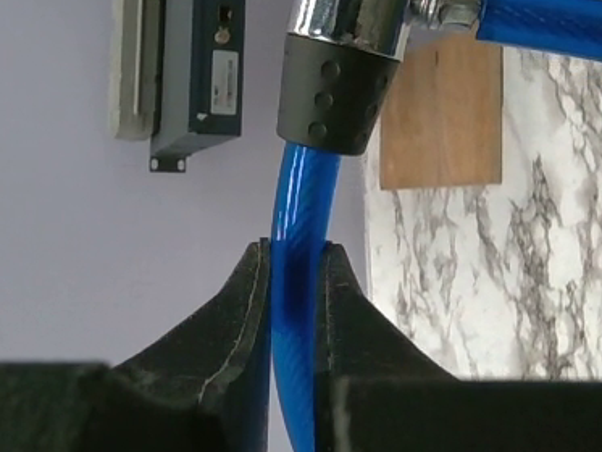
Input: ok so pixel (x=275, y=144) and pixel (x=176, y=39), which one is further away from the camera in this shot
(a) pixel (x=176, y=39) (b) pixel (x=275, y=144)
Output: b
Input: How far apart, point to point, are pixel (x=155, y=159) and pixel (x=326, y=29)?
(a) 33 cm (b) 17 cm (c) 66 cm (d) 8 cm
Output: c
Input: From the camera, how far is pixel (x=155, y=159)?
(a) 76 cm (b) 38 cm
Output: a
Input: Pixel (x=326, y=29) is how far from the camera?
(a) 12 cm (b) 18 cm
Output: a
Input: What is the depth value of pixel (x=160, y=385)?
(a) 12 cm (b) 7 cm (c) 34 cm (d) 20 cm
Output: b
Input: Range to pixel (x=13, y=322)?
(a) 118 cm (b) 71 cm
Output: b
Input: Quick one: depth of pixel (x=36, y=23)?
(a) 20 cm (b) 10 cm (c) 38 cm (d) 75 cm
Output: d
